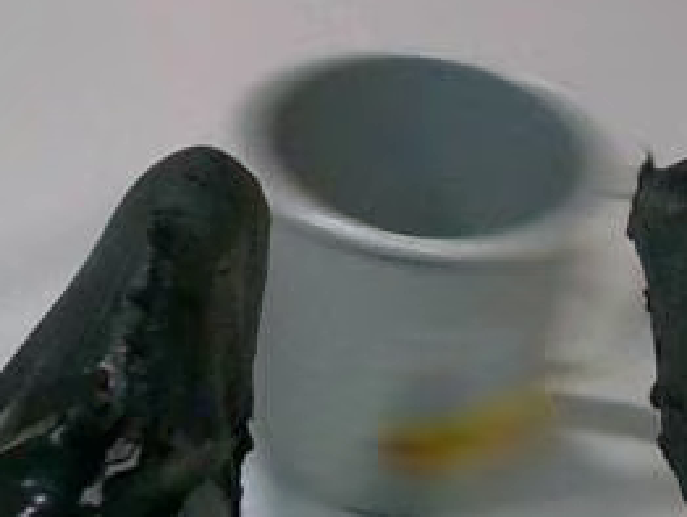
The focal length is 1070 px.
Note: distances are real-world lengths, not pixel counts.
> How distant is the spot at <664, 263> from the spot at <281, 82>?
0.169 meters
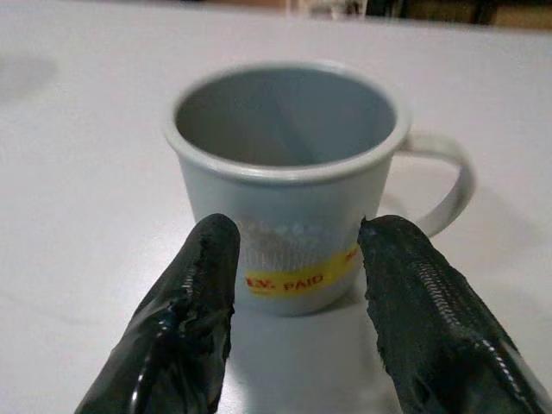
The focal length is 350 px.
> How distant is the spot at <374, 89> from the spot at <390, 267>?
0.082 meters
